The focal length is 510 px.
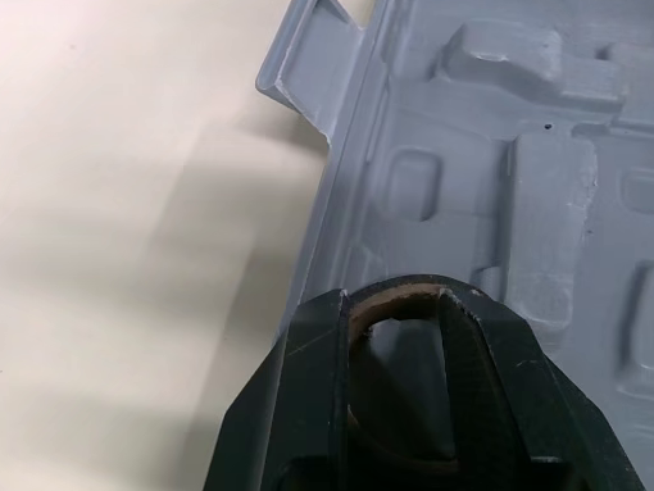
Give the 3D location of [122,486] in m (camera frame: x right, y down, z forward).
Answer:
(-0.040, 0.048, 0.099)

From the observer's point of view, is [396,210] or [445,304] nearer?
[445,304]

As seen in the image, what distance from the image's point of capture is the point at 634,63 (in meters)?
0.145

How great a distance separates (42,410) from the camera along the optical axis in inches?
4.22

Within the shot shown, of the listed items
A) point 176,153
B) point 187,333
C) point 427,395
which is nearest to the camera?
point 427,395

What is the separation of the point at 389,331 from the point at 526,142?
6.2cm

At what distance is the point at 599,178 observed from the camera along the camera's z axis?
0.126 m

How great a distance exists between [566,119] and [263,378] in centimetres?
11.1

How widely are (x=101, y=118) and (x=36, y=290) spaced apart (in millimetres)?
56

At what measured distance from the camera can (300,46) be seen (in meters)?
0.123

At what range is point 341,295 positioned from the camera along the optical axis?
0.294 feet

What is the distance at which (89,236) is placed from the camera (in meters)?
0.129

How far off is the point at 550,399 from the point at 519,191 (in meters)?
0.067

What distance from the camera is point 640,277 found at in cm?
11.0

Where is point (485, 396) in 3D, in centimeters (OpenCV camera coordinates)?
(2.1, 2.1, 6.7)

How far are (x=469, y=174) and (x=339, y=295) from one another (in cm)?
5.6

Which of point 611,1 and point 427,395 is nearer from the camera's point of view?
point 427,395

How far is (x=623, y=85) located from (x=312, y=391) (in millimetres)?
128

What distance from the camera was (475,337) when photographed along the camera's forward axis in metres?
0.074

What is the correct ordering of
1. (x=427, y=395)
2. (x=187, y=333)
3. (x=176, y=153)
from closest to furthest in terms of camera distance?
(x=427, y=395) < (x=187, y=333) < (x=176, y=153)

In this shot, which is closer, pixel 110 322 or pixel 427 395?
pixel 427 395

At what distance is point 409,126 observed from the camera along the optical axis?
13.4 centimetres

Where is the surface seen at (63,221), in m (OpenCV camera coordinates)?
(-0.067, -0.006, 0.132)
